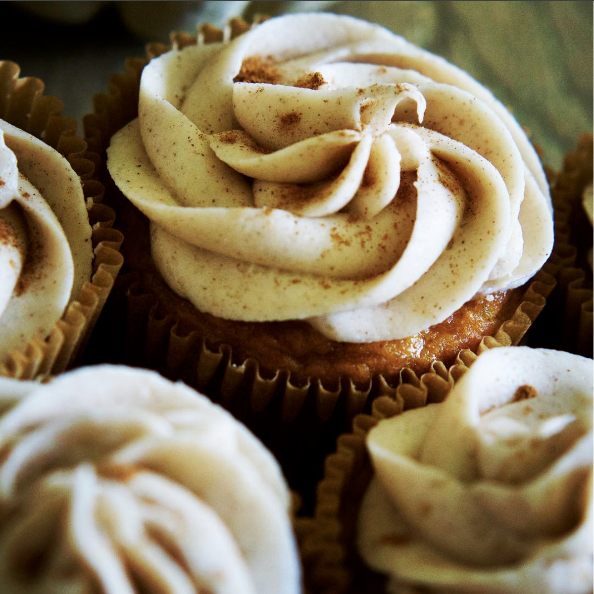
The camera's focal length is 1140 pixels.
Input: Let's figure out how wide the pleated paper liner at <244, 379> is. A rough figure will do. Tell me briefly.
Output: Just about 58 mm.
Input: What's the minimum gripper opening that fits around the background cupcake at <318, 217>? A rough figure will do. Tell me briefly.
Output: Best guess: 62 mm.
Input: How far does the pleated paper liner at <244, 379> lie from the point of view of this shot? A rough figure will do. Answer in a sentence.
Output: That's 162 mm.
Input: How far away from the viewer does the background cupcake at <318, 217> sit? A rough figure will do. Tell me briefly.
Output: 156 mm, roughly.
